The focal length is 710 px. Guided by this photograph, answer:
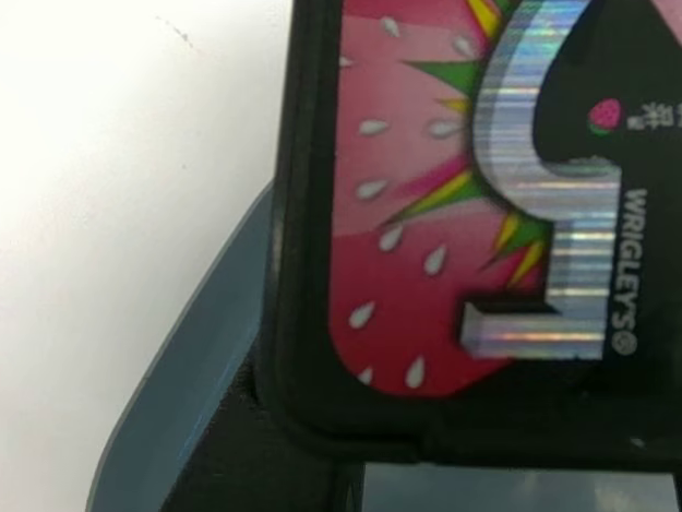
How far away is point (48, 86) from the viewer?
21.0 centimetres

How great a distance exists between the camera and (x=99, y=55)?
0.212 m

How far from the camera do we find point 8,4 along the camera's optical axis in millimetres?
222

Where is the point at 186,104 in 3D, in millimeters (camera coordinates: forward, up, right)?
(203, 42, -42)

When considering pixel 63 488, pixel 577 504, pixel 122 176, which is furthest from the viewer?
pixel 122 176

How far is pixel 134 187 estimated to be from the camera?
0.196 m

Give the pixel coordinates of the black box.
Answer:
[589, 155]

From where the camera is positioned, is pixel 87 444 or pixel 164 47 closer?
pixel 87 444

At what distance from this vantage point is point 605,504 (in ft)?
0.495

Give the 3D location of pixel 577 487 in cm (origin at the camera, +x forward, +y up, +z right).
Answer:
(15.3, -5.1, 5.3)

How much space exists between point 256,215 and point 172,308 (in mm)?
38

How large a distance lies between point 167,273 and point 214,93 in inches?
2.09

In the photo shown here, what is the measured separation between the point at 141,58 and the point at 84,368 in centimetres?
8.8

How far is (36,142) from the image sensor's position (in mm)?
204

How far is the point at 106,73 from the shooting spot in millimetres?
210

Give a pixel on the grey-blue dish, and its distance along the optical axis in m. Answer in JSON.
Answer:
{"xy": [175, 373], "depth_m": 0.161}

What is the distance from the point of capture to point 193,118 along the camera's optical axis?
20.2 cm

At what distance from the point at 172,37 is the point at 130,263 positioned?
6.9cm

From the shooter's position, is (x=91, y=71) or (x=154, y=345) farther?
(x=91, y=71)
